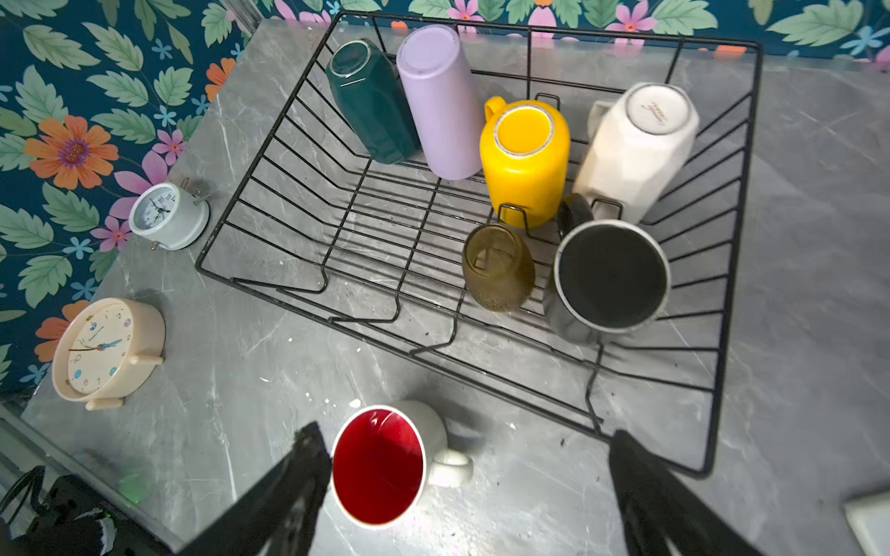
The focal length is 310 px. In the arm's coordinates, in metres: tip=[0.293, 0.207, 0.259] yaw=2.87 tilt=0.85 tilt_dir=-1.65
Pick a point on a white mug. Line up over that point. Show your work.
White mug: at (641, 130)
Spot straight below the gripper: (514, 409)
Gap right in the image: about 0.113 m
Gap up in the image: about 0.186 m
Image right, in the arm's axes = (cos(yaw), sin(yaw)) = (cos(2.87), sin(2.87)) = (-0.963, 0.268)
Image up, in the arm's axes = (-sin(yaw), cos(yaw)) = (-0.268, -0.963)
Move = gap right * image right + gap up * image up = 0.113 * (-0.963, 0.268) + 0.186 * (-0.268, -0.963) = (-0.159, -0.149) m
Goal = tip + move = (0.293, 0.207) + (-0.159, -0.149) = (0.134, 0.058) m
Distance to move = sqrt((-0.159)^2 + (-0.149)^2) = 0.218 m
Lined up to begin with (within 0.02 m)? 0.218 >= 0.02, so no
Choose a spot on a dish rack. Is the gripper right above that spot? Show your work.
Dish rack: at (347, 230)
Spot straight below the gripper: (514, 409)
Gap right in the image: about -0.209 m
Gap up in the image: about 0.209 m
Image right, in the arm's axes = (cos(yaw), sin(yaw)) = (cos(2.87), sin(2.87)) = (-0.963, 0.268)
Image up, in the arm's axes = (-sin(yaw), cos(yaw)) = (-0.268, -0.963)
Move = gap right * image right + gap up * image up = -0.209 * (-0.963, 0.268) + 0.209 * (-0.268, -0.963) = (0.145, -0.257) m
Goal = tip + move = (0.293, 0.207) + (0.145, -0.257) = (0.438, -0.050) m
Distance to move = sqrt(0.145^2 + (-0.257)^2) = 0.295 m
Lined up (within 0.02 m)? 0.295 >= 0.02, so no
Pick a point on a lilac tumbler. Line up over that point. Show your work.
Lilac tumbler: at (431, 59)
Spot straight below the gripper: (514, 409)
Gap right in the image: about -0.046 m
Gap up in the image: about 0.273 m
Image right, in the arm's axes = (cos(yaw), sin(yaw)) = (cos(2.87), sin(2.87)) = (-0.963, 0.268)
Image up, in the arm's axes = (-sin(yaw), cos(yaw)) = (-0.268, -0.963)
Move = gap right * image right + gap up * image up = -0.046 * (-0.963, 0.268) + 0.273 * (-0.268, -0.963) = (-0.029, -0.275) m
Goal = tip + move = (0.293, 0.207) + (-0.029, -0.275) = (0.264, -0.068) m
Distance to move = sqrt((-0.029)^2 + (-0.275)^2) = 0.277 m
Lined up to begin with (within 0.02 m)? 0.277 >= 0.02, so no
